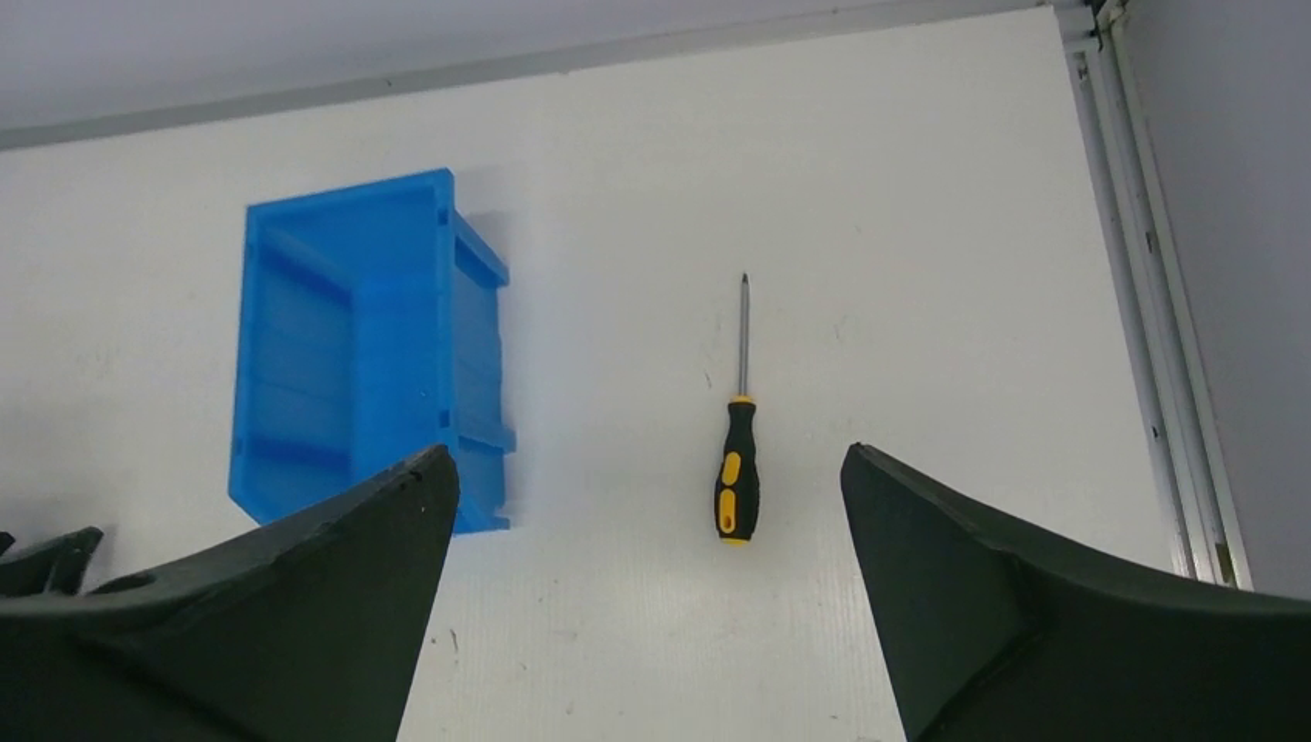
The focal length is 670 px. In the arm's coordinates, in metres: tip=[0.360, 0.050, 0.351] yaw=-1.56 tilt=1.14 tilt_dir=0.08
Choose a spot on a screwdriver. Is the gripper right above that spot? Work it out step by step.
Screwdriver: pixel (739, 483)
Where the gripper would land: (724, 517)
Error right in the image ≈ 0.010 m
Error up in the image ≈ 0.023 m
Image right, in the arm's axes = (cos(yaw), sin(yaw)) = (cos(-1.56), sin(-1.56)) = (0.011, -1.000)
Image up, in the arm's axes = (-sin(yaw), cos(yaw)) = (1.000, 0.011)
Move = error right * image right + error up * image up = 0.010 * (0.011, -1.000) + 0.023 * (1.000, 0.011) = (0.023, -0.010) m
Goal = tip + move = (0.360, 0.050) + (0.023, -0.010) = (0.383, 0.040) m
Length of the move = sqrt(0.023^2 + (-0.010)^2) = 0.025 m
Lined up (within 0.02 m)? 0.025 >= 0.02, so no
